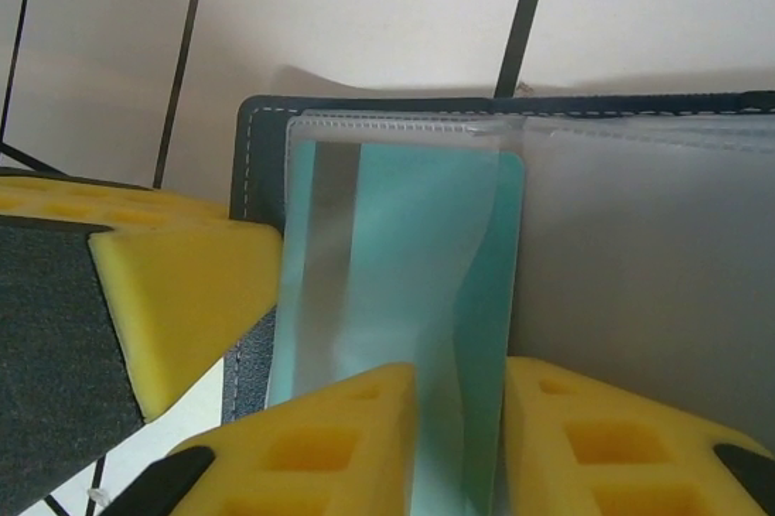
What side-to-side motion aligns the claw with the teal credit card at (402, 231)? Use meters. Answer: 0.010 meters to the left
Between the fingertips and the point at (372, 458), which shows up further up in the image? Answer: The fingertips
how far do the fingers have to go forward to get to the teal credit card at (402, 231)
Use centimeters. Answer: Approximately 1.9 centimeters
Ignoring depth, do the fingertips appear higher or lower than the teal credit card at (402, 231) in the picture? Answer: Lower
